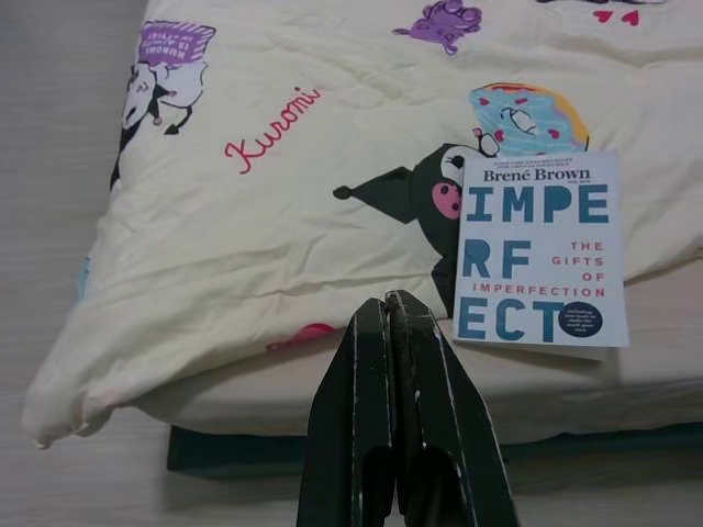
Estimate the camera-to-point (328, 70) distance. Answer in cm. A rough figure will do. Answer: Approx. 54 cm
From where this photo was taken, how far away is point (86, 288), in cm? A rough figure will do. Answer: Approx. 44 cm
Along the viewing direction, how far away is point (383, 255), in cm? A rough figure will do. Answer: Approx. 43 cm
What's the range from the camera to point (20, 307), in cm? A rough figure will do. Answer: Approx. 87 cm
